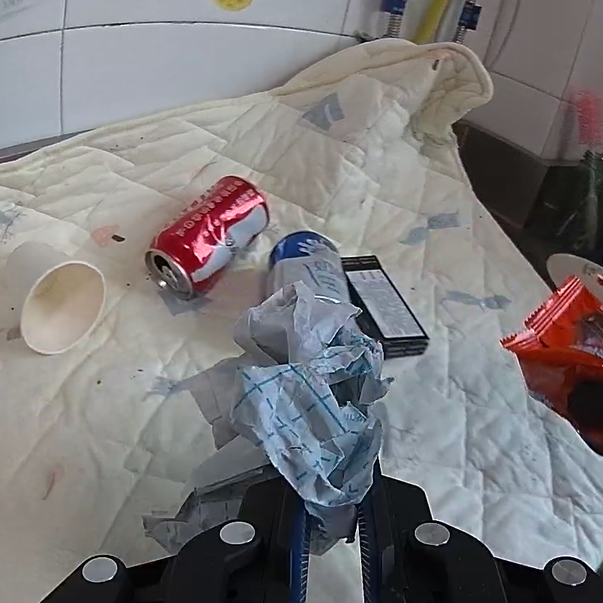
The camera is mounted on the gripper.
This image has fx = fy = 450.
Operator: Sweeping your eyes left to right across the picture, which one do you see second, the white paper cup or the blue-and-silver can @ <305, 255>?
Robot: the blue-and-silver can
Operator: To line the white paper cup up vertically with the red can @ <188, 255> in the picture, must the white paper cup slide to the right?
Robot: yes
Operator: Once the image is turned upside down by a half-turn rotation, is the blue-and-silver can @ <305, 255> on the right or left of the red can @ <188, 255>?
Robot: left
